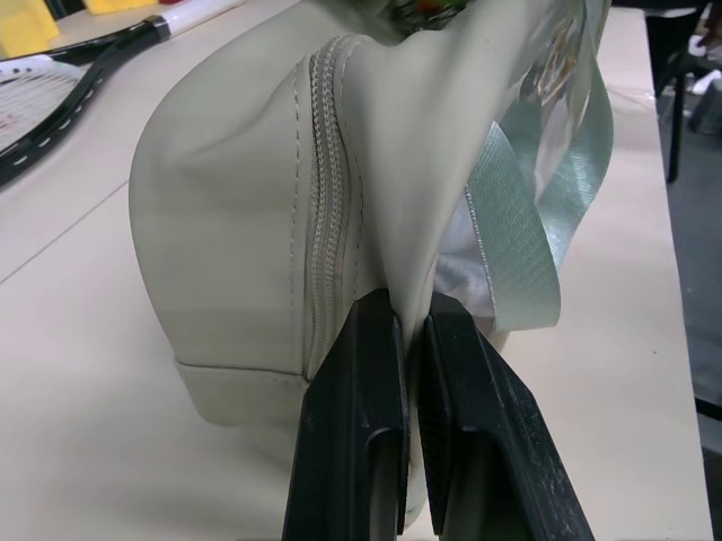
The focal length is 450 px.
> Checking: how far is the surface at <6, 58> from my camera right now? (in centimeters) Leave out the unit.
52.1
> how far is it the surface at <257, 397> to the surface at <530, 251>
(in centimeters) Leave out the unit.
8.6
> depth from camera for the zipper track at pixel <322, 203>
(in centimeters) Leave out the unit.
9.7
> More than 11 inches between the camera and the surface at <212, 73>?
no
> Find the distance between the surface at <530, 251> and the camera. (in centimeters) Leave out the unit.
11.6
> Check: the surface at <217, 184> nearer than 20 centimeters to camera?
yes
